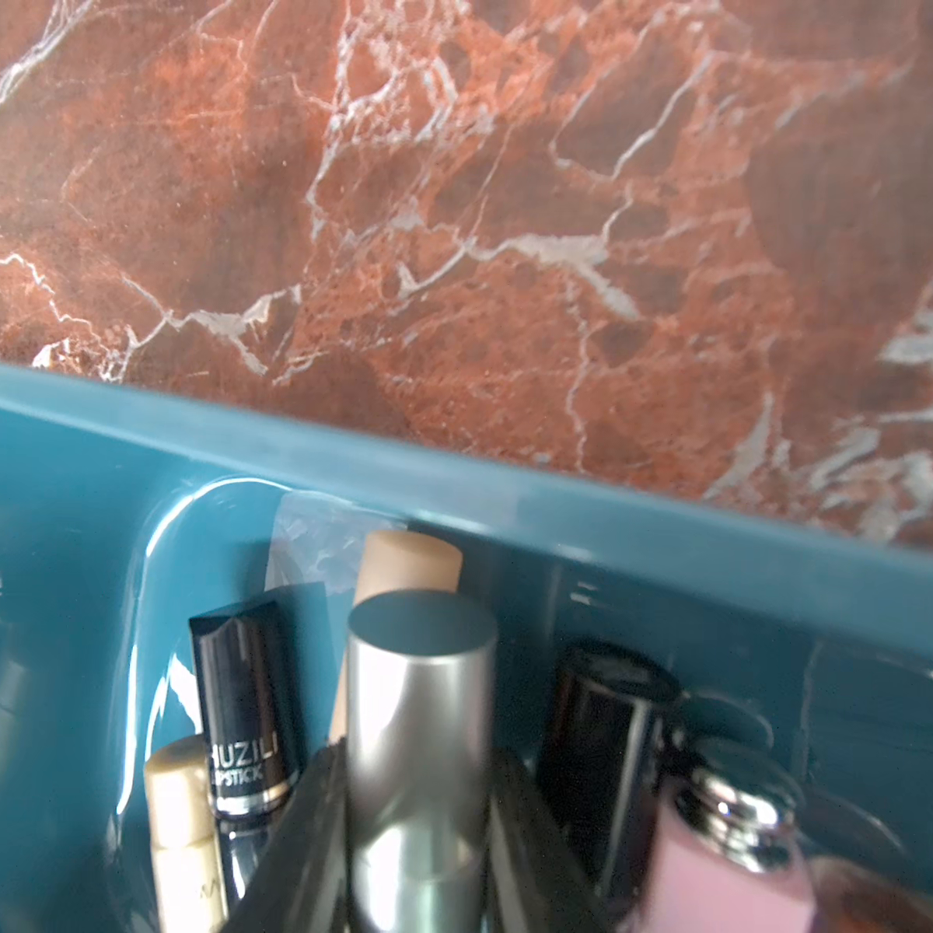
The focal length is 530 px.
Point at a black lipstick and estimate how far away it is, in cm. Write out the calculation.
Position in the image: (240, 633)
Edge pixels: (208, 756), (297, 746)
Span in the image = sqrt((297 - 208)^2 + (756 - 746)^2) = 90 px
Actual span ≈ 2.0 cm
Distance = focal length * actual span / span in the image = 530 * 2.0 / 90 = 11.8 cm
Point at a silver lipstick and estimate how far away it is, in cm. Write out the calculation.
Position in the image: (422, 639)
Edge pixels: (347, 761), (488, 761)
Span in the image = 488 - 347 = 141 px
Actual span ≈ 2.0 cm
Distance = focal length * actual span / span in the image = 530 * 2.0 / 141 = 7.5 cm
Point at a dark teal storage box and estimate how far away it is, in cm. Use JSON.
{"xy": [49, 513], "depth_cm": 12.0}
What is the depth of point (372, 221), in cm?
12.2
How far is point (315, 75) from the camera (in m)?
0.127
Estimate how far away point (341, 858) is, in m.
0.078
